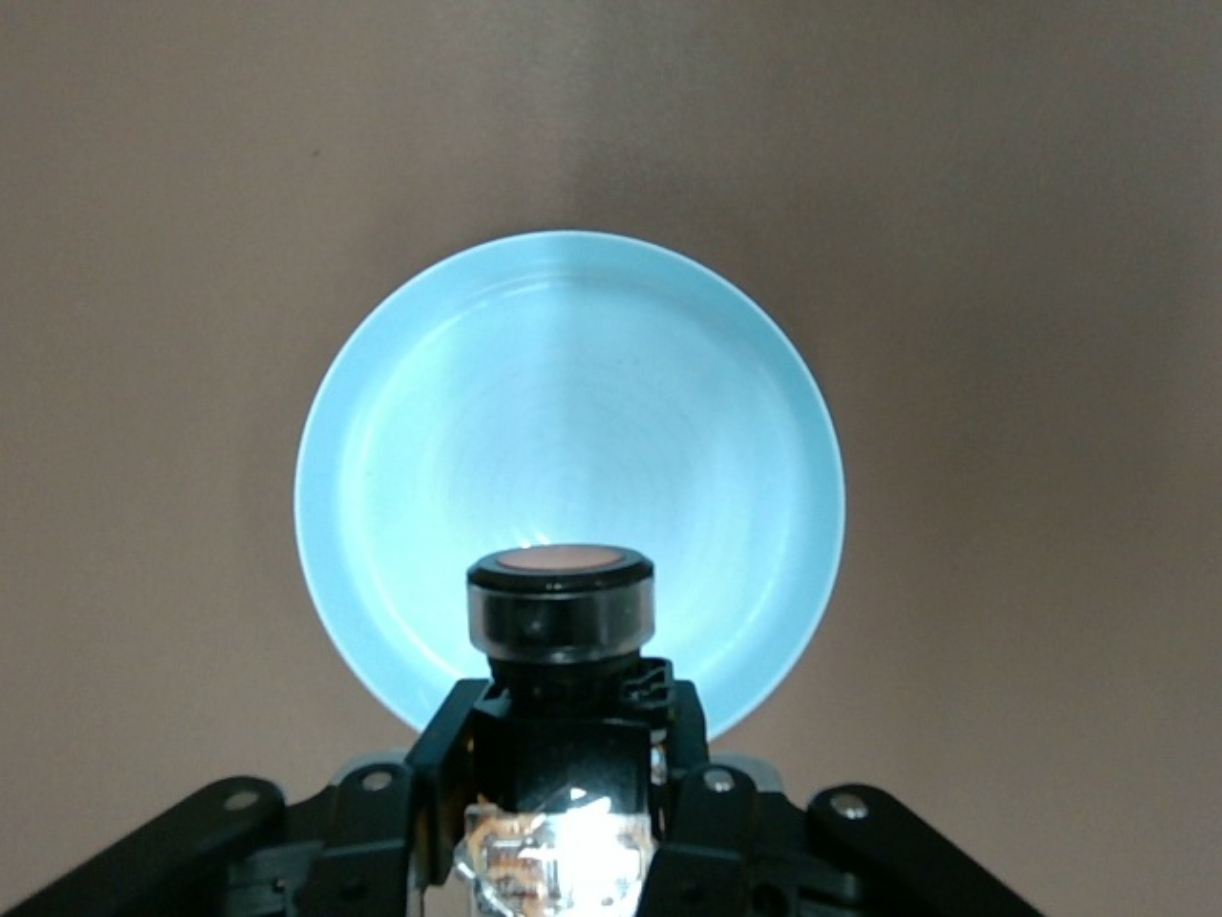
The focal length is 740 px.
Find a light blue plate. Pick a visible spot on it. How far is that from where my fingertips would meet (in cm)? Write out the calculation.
Where the fingertips would meet: at (570, 746), depth ≈ 16.4 cm
Light blue plate: at (562, 386), depth ≈ 25.9 cm
Ahead = object depth − fingertip depth = 25.9 − 16.4 = 9.5 cm
Right of the fingertips ≈ -0.9 cm
Down from the fingertips ≈ -9.0 cm
Distance = √(ahead² + right² + down²) = √(9.5² + (-0.9)² + (-9.0)²) = 13.1 cm
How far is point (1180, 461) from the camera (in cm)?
27.0
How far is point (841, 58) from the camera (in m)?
0.256
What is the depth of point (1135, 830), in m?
0.283
